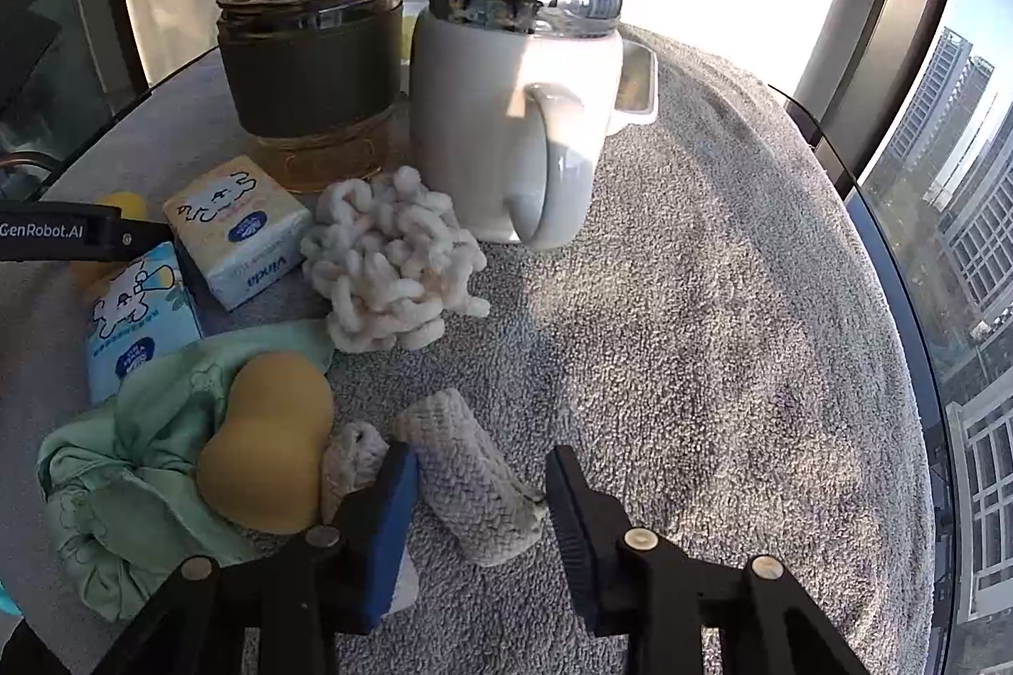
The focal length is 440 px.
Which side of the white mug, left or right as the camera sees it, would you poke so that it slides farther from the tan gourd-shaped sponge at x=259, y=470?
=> left
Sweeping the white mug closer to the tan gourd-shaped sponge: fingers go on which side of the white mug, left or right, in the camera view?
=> right
